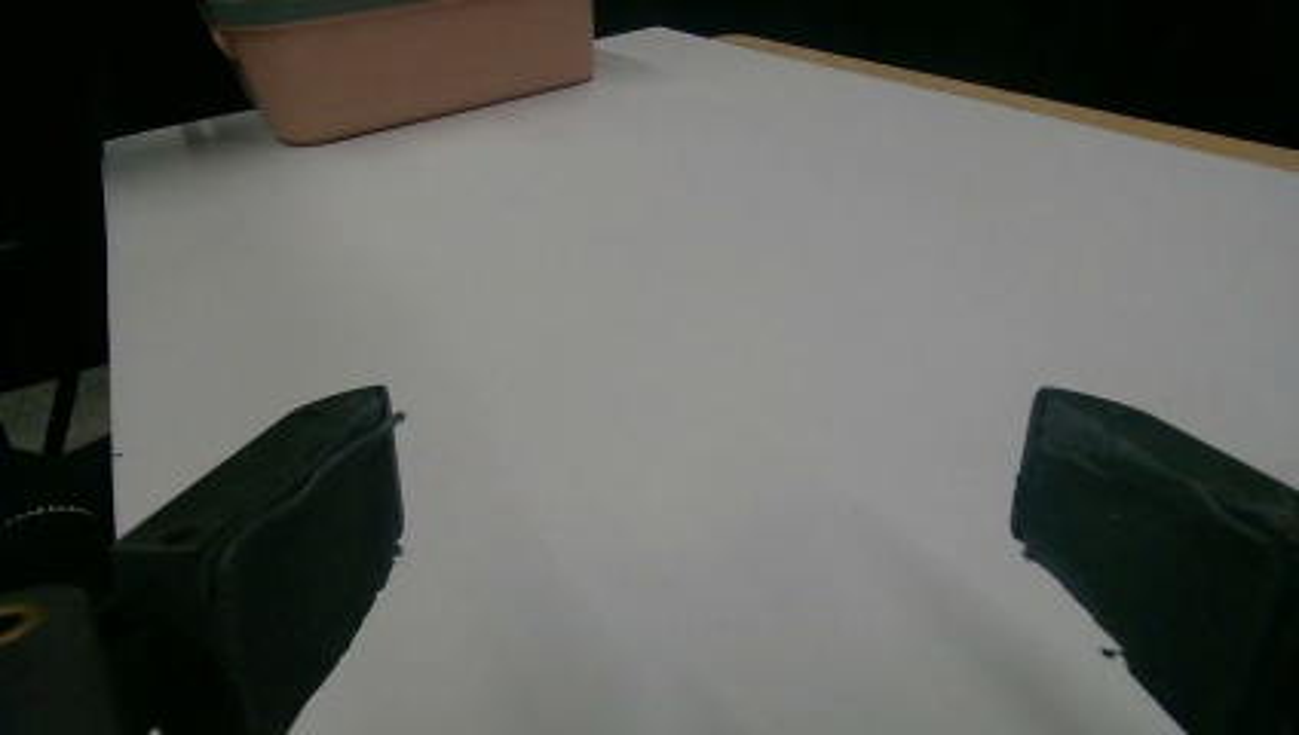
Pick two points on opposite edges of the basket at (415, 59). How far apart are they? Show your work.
Physical size ~ 24.4 cm
Edges: (240, 71), (592, 71)
Size in pixels = 592 - 240 = 352 px
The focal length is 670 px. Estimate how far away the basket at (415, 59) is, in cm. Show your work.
Distance = focal length * physical size / size in pixels = 670 * 24.4 / 352 = 46.4 cm
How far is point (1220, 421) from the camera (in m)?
0.214
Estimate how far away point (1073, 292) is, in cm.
27.7
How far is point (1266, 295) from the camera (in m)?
0.264
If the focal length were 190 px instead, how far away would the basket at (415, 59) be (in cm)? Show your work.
Distance = focal length * physical size / size in pixels = 190 * 24.4 / 352 = 13.2 cm
